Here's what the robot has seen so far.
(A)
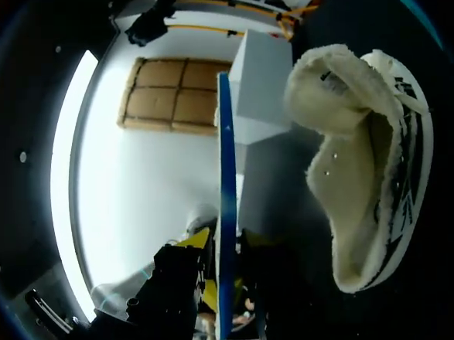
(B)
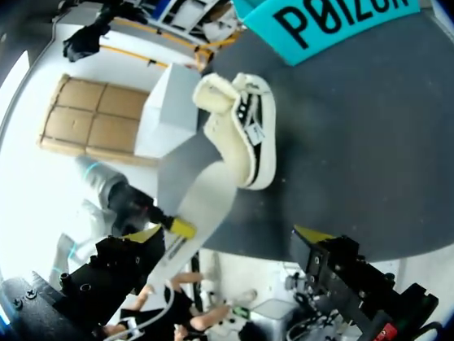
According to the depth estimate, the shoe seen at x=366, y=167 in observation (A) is 0.13 metres from the camera.
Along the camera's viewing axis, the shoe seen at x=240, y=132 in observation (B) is 0.28 metres out.
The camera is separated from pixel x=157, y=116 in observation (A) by 1.37 metres.
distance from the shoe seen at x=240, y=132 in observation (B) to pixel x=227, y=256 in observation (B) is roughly 1.40 metres
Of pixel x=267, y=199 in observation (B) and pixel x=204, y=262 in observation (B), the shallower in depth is pixel x=267, y=199 in observation (B).
